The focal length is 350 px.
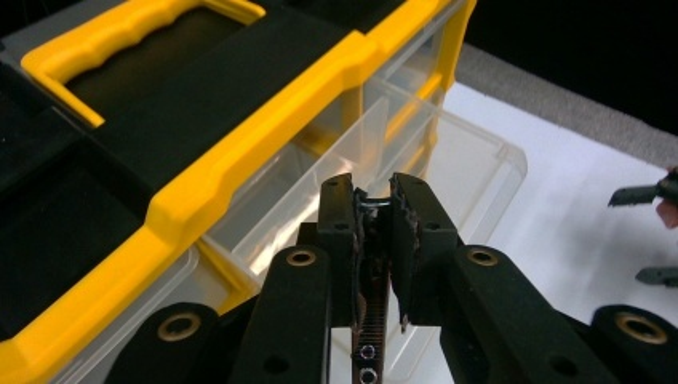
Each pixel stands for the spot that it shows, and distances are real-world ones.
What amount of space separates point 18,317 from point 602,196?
23.57 inches

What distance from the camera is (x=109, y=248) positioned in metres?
0.13

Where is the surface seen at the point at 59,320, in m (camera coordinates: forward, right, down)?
(0.112, -0.091, 0.042)

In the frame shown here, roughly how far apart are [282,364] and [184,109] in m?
0.14

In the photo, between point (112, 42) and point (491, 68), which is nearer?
point (112, 42)

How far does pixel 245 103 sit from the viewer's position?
0.504 feet

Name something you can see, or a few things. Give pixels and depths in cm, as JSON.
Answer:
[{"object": "yellow carry handle", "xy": [120, 40], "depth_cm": 20.0}]

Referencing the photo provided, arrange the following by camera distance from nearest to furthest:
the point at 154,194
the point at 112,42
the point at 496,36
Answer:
the point at 154,194
the point at 112,42
the point at 496,36

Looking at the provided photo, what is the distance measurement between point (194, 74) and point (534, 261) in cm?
43.8

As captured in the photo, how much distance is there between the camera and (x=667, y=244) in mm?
441

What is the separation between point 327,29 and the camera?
0.18 meters

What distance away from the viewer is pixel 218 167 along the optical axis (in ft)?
0.44

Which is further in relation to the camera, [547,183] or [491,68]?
[491,68]

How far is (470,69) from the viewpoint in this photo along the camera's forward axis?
155.7 cm

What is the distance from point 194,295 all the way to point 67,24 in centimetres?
155.2

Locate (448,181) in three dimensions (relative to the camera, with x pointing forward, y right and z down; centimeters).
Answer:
(49.2, 15.5, -1.5)

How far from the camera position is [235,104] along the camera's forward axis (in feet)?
0.50

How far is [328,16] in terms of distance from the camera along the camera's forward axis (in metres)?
0.19
